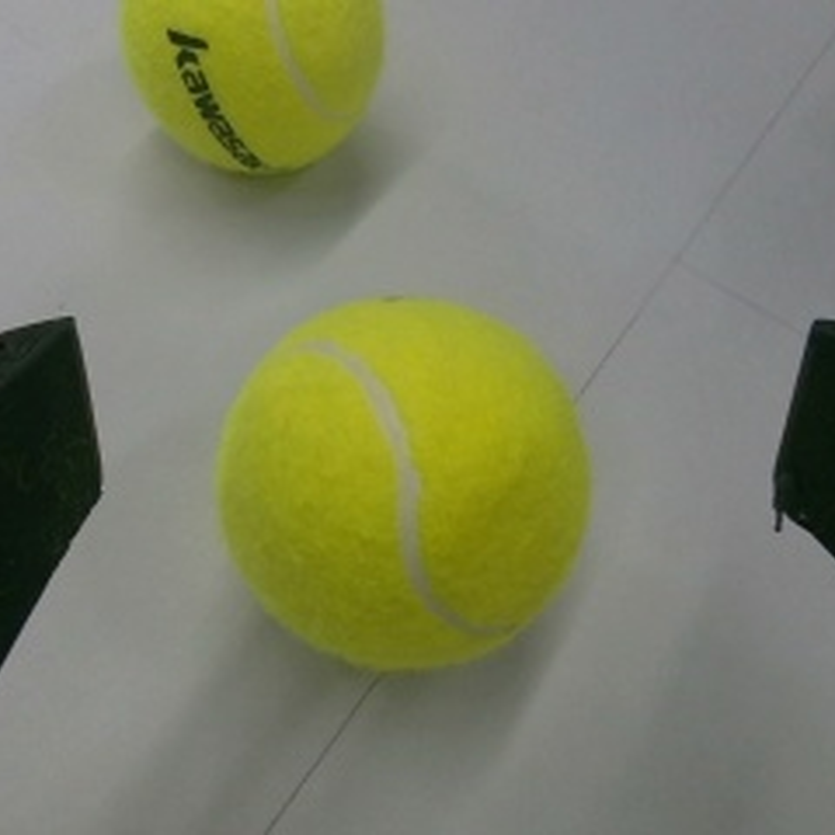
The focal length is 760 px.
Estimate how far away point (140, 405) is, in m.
0.178
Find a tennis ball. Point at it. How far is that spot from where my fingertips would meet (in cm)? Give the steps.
Where the fingertips would meet: at (422, 384), depth: about 10.8 cm
Tennis ball: at (401, 464), depth: about 10.8 cm
Forward = object depth - fingertip depth = 10.8 - 10.8 = 0.0 cm
Right of the fingertips: about -0.3 cm
Down from the fingertips: about 1.1 cm
Total distance = sqrt(forward^2 + right^2 + down^2) = sqrt(0.0^2 + (-0.3)^2 + 1.1^2) = 1.1 cm
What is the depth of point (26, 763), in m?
0.142
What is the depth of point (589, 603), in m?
0.165
